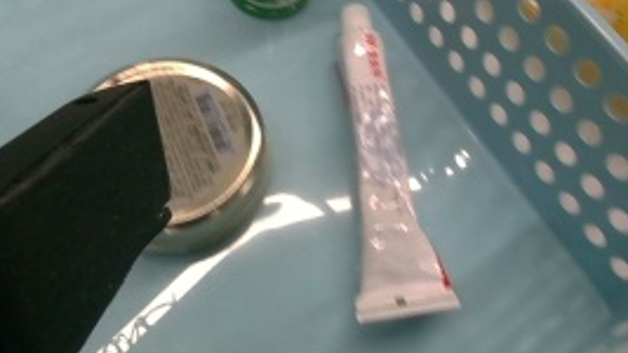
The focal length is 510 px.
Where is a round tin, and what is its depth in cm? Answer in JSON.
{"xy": [205, 107], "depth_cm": 18.8}
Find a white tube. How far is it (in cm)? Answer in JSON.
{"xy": [405, 288], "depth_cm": 17.6}
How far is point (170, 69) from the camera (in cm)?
19.2
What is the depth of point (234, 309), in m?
0.18
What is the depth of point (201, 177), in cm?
17.7
